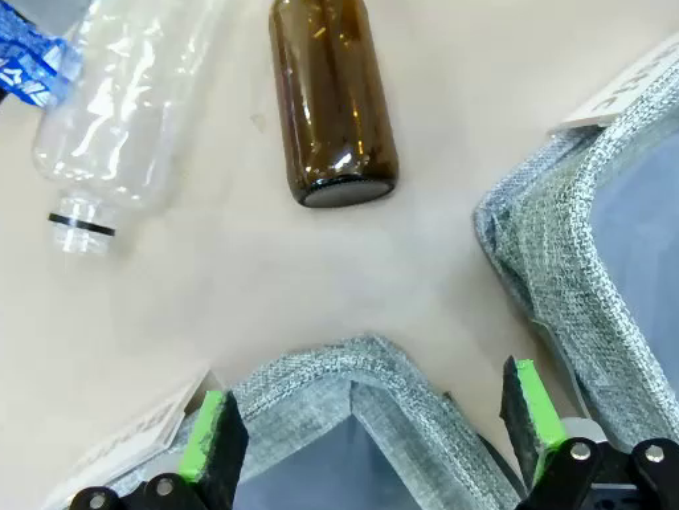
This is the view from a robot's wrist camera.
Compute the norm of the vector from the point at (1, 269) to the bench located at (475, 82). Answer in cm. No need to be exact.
36 cm

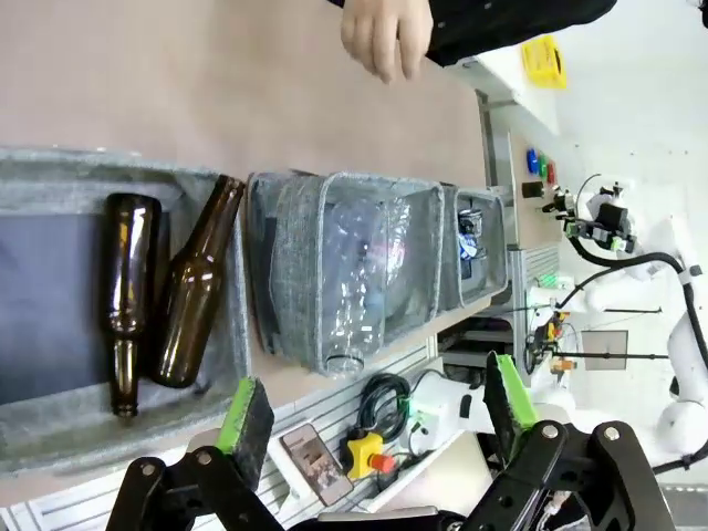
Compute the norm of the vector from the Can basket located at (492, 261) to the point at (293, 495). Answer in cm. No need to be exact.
68 cm

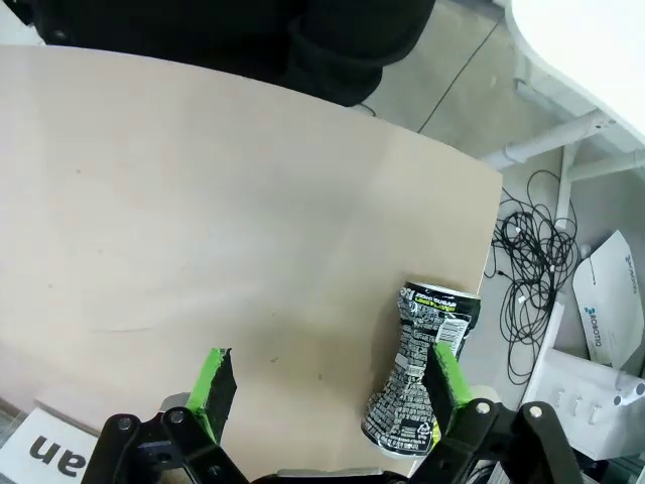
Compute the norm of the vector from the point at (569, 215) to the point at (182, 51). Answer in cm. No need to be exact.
147 cm

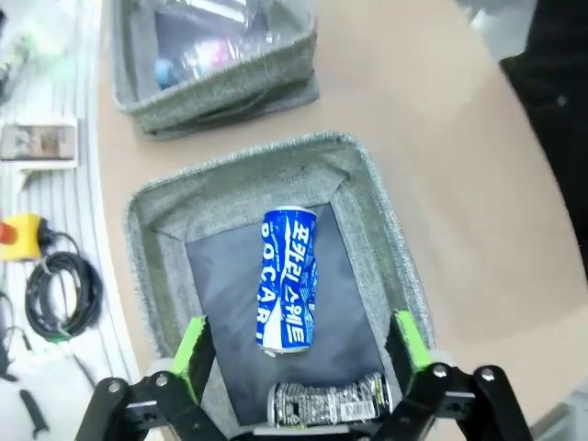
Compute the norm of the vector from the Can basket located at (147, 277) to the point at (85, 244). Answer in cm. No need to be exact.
30 cm

